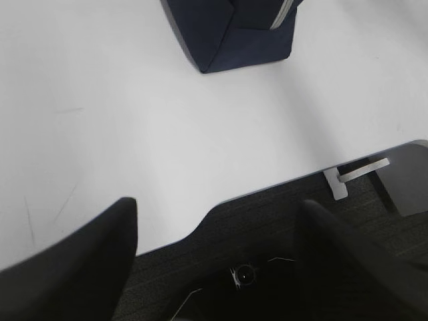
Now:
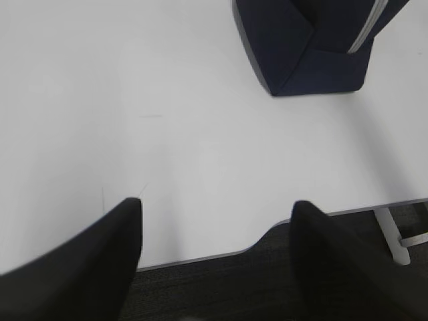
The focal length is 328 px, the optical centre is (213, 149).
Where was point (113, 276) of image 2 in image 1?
on the gripper
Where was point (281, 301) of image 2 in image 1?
[237, 246]
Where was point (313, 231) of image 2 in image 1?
on the gripper
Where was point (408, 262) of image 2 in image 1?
[346, 195]
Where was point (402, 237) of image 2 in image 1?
[341, 174]
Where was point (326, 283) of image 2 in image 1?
on the gripper
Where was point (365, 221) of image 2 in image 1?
hidden
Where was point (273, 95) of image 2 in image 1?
[202, 73]
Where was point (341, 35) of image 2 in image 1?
[262, 12]
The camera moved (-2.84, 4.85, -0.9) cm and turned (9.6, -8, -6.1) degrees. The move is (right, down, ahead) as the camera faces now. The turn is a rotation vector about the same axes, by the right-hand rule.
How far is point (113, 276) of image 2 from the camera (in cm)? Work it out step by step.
In image 1: it moves with the camera, so can't triangulate
Estimated depth ≈ 9.1 cm
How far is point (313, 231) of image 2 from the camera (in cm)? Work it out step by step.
In image 1: it moves with the camera, so can't triangulate
Estimated depth ≈ 9.8 cm
